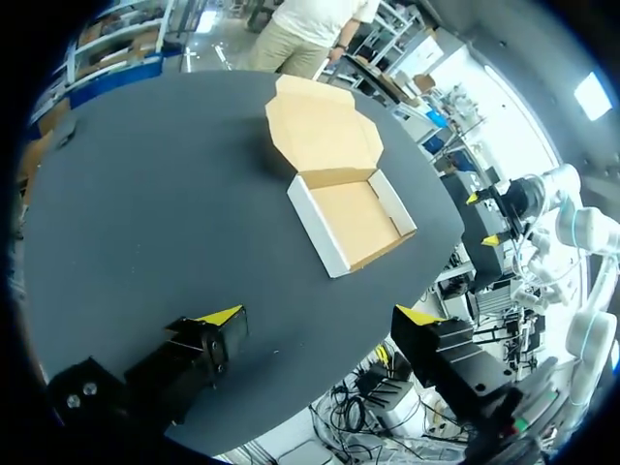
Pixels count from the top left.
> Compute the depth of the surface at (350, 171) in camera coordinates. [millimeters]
About 341 mm
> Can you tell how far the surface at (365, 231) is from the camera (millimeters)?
About 346 mm
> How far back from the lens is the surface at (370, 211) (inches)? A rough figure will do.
About 15 in
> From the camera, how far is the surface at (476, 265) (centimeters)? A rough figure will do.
About 101 cm
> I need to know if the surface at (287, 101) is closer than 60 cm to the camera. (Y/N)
Y
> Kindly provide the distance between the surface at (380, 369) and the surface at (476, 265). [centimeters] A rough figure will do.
About 87 cm
